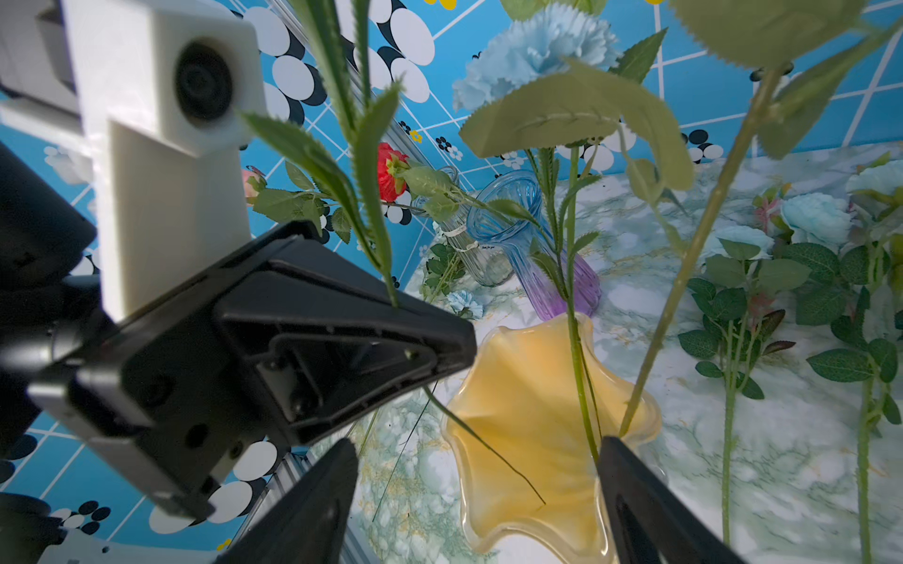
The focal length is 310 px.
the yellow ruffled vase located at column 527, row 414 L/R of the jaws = right
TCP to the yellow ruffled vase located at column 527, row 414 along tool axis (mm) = 128
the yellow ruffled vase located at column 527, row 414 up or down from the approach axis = down
